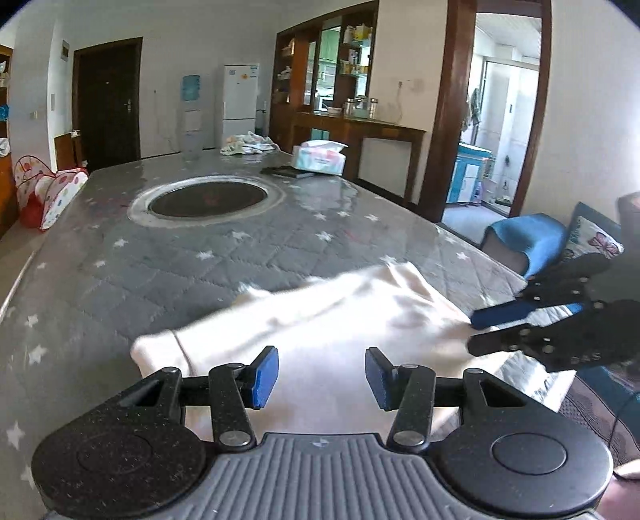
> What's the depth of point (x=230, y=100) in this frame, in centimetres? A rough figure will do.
about 341 cm
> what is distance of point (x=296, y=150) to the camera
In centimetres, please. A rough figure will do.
about 71 cm
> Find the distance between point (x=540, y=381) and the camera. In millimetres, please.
about 223 mm
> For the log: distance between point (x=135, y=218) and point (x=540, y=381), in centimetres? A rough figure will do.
about 63 cm
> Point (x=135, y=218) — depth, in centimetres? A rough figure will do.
about 45 cm
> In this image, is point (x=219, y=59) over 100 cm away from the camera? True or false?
true
